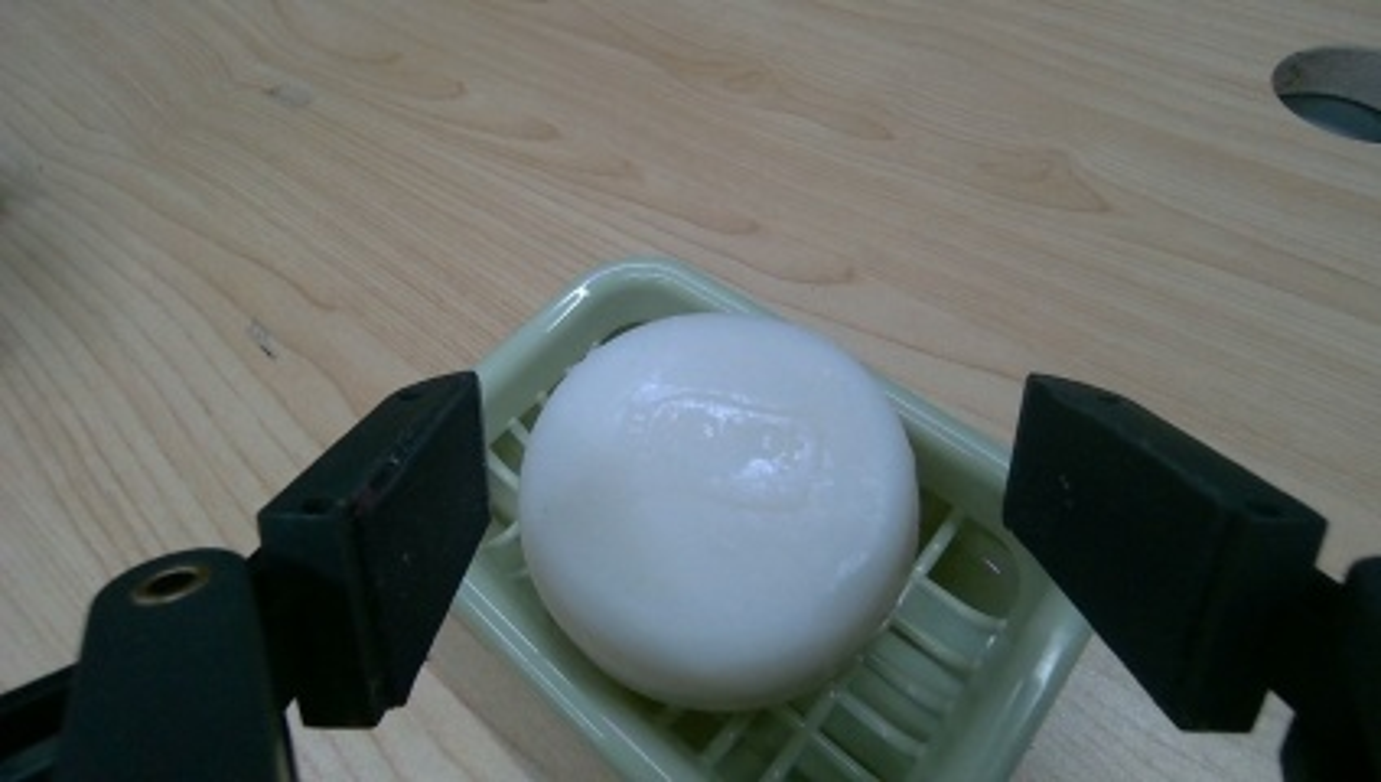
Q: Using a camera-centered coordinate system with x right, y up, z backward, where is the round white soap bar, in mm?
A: (5, -18, -107)
